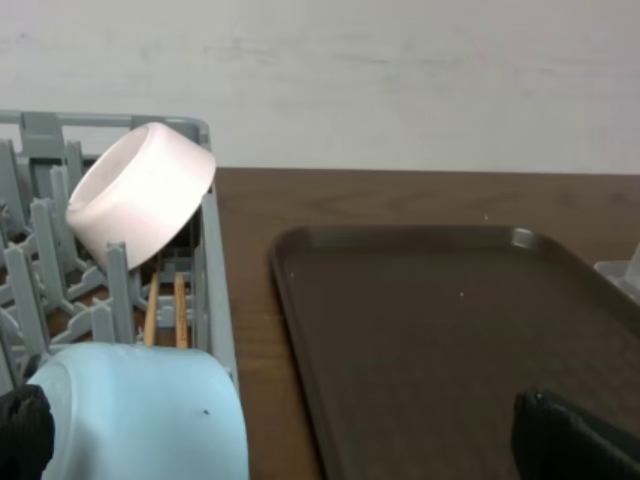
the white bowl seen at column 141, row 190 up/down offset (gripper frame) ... Down by 0.035 meters.
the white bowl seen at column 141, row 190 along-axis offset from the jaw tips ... 0.224 meters.
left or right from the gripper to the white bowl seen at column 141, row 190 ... Left.
